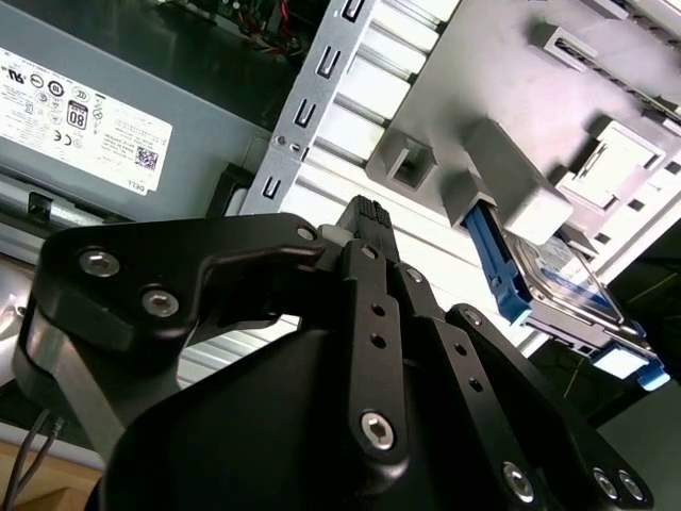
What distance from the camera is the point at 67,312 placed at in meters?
0.068

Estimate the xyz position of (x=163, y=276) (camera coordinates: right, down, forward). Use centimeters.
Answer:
(-3.3, 0.4, 7.8)

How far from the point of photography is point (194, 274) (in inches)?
3.24

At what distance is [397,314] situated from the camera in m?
0.099

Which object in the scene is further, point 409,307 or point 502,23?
point 502,23

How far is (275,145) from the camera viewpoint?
0.597ft

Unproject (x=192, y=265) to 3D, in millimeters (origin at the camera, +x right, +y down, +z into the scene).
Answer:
(-29, 2, 84)

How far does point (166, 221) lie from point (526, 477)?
8.4 cm

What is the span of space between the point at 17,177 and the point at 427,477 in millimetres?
240

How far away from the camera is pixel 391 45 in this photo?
31.4 centimetres

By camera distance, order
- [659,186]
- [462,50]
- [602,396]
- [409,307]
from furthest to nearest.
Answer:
[602,396], [659,186], [462,50], [409,307]

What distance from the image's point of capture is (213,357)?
19.64 inches

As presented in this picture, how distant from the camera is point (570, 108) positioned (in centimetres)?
32.5

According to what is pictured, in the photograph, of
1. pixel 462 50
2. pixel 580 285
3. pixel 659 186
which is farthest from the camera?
pixel 659 186

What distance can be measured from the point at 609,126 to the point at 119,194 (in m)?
0.343

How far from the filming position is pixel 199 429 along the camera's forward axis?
0.060m

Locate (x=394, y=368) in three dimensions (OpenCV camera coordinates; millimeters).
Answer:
(10, 22, 80)

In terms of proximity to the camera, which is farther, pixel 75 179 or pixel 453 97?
pixel 453 97

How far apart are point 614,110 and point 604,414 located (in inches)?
72.83

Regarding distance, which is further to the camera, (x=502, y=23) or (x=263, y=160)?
(x=502, y=23)

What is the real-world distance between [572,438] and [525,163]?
0.200 m

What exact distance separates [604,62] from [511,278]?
187 millimetres

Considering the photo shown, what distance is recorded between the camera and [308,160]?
1.204 feet
